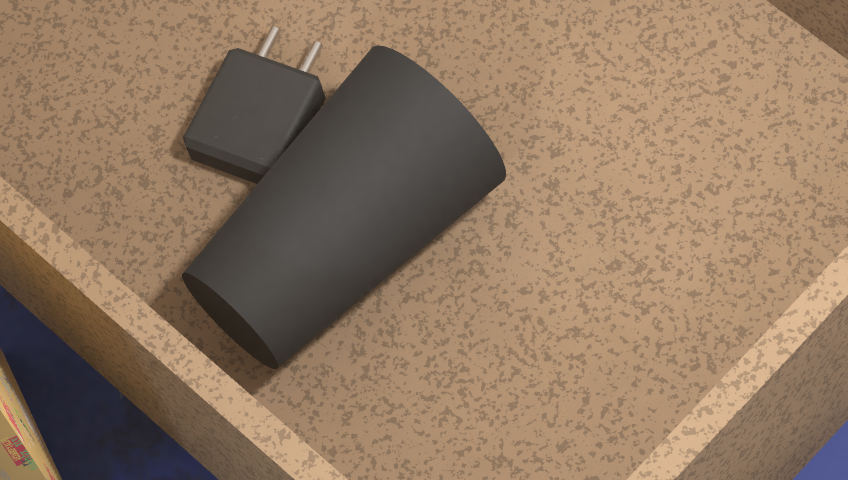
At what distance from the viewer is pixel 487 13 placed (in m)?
1.186

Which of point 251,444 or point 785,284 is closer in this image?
point 251,444

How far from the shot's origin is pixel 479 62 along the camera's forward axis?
1.177 meters

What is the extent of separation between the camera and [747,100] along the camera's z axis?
1.156 metres

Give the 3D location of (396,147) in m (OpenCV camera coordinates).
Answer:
(-0.010, -0.034, 1.090)

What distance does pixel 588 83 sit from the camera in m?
1.167

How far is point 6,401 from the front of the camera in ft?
3.364

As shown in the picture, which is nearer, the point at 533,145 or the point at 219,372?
the point at 219,372

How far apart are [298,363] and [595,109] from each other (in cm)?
15.5

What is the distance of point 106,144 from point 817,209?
28.4 centimetres

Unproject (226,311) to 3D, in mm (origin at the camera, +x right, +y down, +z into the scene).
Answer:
(-73, 26, 1092)

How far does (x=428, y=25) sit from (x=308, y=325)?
6.23 inches

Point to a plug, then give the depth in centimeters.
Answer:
(254, 111), 116.0 centimeters

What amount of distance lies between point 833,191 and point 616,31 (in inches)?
4.37

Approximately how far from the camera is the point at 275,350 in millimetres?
1087

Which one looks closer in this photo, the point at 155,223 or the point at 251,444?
the point at 251,444

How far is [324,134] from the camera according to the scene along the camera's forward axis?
1098mm

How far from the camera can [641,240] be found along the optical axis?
1.136 metres
